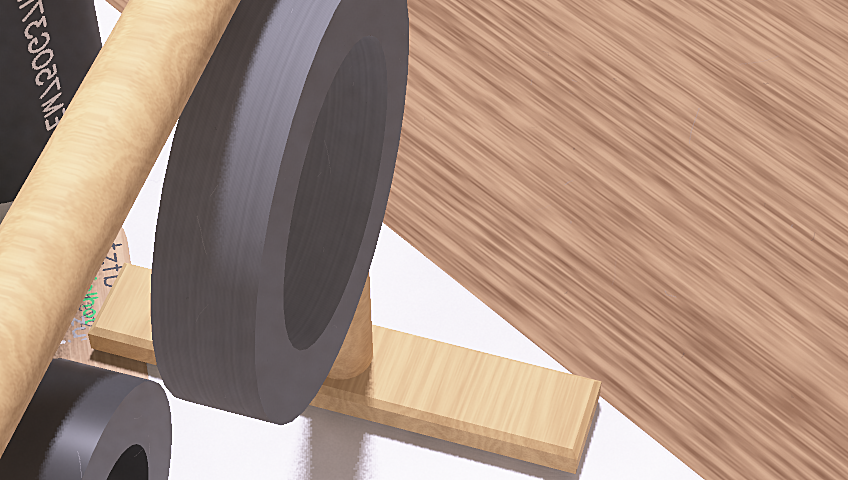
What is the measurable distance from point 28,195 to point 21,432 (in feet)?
0.14

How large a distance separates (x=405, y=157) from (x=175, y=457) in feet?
3.20

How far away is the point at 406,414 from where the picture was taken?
60.9cm

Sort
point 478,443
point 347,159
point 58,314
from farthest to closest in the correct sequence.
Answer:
1. point 478,443
2. point 347,159
3. point 58,314

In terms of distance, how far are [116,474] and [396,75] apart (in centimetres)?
14.7

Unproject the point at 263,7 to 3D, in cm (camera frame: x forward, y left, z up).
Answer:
(42.8, 3.5, 5.0)

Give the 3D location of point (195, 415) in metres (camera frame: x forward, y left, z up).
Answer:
(0.622, 0.072, -0.055)

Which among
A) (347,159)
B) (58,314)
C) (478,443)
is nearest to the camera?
(58,314)

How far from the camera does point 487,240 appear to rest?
152.3 centimetres

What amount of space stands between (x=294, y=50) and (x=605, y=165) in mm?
1162

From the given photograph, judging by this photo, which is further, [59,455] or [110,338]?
[110,338]

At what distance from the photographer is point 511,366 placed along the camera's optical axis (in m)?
0.62

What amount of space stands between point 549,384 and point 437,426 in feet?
0.12

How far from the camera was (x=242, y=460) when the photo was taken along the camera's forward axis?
0.61 meters

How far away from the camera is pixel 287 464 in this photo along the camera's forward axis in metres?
0.61

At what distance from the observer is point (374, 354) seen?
2.037 feet

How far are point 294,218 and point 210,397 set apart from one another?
0.07m

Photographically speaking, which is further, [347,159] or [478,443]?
[478,443]

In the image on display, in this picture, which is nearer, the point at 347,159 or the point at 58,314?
the point at 58,314

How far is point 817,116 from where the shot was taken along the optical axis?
5.253ft

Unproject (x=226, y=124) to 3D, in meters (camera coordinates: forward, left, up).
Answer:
(0.416, 0.041, 0.024)

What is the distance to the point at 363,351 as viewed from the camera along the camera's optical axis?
60.9 cm

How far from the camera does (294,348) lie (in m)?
0.46
